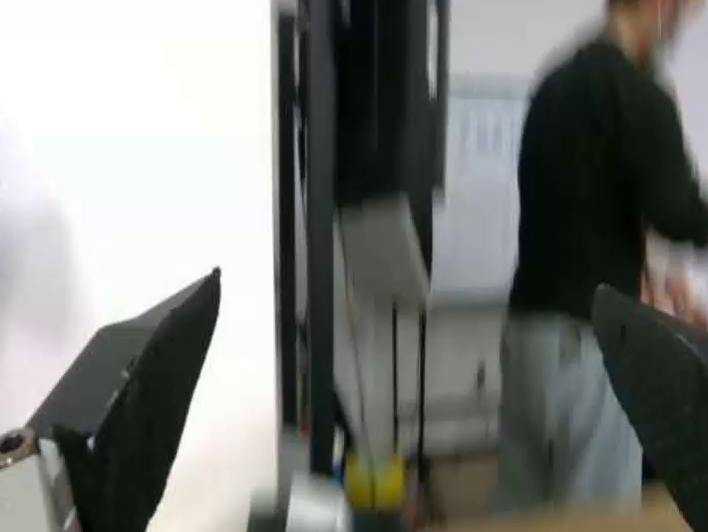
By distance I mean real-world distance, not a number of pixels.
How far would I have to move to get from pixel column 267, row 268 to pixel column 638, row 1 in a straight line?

About 40.0 in apart.

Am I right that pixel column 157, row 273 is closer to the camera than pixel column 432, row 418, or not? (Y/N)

Y

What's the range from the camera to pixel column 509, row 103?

Approximately 107.4 in.

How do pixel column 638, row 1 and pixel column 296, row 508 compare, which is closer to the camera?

Pixel column 296, row 508 is nearer.

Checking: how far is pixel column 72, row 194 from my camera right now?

It's 23.2 in away.

